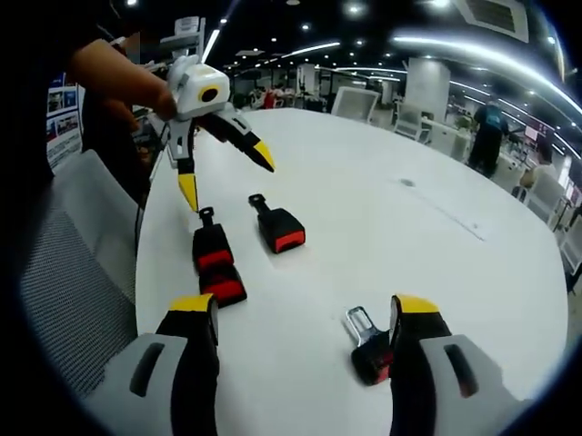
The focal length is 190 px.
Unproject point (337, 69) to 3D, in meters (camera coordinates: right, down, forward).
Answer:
(1.333, -4.716, 4.848)

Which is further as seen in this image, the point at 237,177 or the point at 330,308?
the point at 237,177

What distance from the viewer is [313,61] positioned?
4.862m

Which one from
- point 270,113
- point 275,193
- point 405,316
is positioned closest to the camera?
point 405,316

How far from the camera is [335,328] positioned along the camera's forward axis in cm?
17.6

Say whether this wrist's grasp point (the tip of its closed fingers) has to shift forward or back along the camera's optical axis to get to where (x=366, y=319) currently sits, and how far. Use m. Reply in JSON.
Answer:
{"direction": "forward", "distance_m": 0.051}

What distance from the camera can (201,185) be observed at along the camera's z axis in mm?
431

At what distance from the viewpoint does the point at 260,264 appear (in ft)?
0.814

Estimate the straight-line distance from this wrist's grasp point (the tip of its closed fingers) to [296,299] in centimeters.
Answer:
8.9

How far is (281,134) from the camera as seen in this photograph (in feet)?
2.643

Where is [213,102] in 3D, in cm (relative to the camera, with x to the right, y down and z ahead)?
(-10.8, -14.5, 20.1)

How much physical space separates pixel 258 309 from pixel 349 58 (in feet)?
22.478

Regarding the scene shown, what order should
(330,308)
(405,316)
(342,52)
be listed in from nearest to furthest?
(405,316) < (330,308) < (342,52)

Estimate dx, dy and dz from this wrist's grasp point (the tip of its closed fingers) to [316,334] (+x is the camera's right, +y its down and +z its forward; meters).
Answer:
(0.016, 0.064, 0.046)

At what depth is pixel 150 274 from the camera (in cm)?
21.7

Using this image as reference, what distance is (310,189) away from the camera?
1.332ft

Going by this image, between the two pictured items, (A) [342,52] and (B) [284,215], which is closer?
(B) [284,215]

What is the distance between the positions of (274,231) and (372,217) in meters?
0.180

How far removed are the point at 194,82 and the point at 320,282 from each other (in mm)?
290

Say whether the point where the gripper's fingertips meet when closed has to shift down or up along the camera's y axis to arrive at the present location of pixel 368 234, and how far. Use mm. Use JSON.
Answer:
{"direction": "up", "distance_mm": 29}

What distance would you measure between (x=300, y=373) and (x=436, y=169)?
0.716 metres

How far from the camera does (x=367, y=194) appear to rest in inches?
15.41

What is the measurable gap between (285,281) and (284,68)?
23.216 feet

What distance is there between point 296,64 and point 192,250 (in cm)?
700.0

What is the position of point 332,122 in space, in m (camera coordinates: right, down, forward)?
(0.226, -0.588, 1.112)

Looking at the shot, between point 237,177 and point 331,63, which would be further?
point 331,63

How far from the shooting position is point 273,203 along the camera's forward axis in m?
0.362
